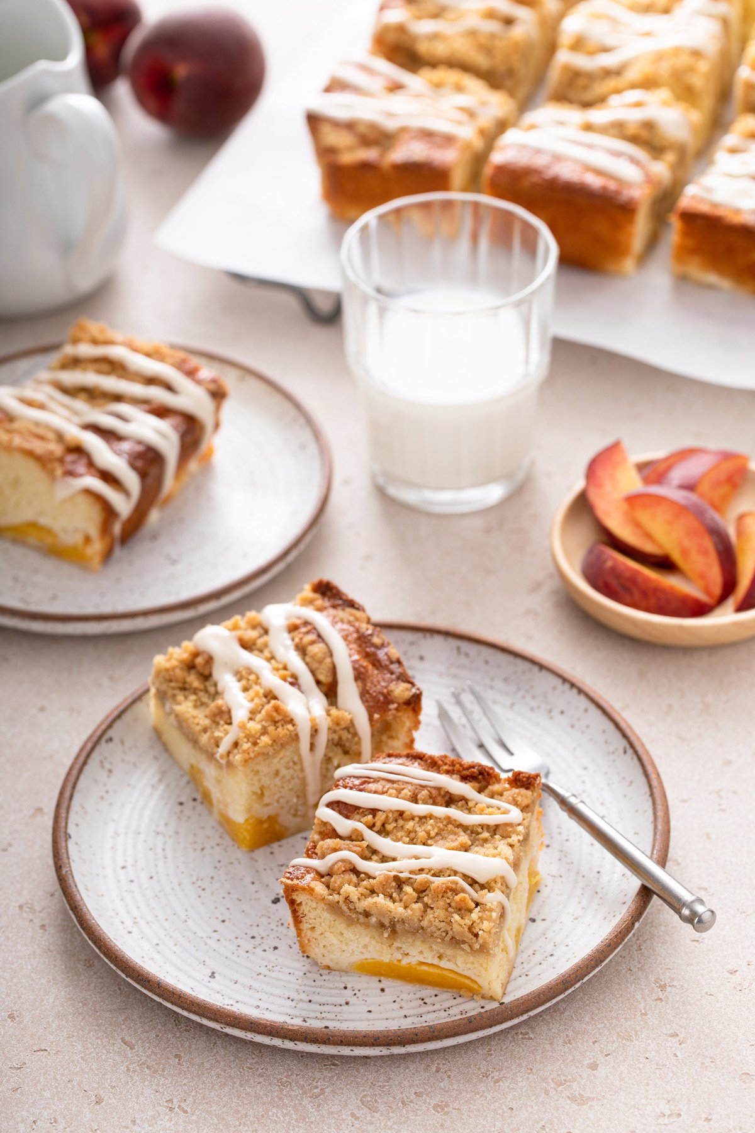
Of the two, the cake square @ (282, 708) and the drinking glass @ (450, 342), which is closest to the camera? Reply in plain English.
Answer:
the cake square
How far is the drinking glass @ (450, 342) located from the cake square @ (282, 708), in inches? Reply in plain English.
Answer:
Somewhere around 7.4 inches.
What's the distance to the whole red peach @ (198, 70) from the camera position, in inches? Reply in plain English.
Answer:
37.6 inches from the camera.
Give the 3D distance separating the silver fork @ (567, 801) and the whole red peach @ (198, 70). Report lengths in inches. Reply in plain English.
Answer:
My estimate is 19.7 inches.
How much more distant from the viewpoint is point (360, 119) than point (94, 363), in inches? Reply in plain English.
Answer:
I'd say 4.8 inches.
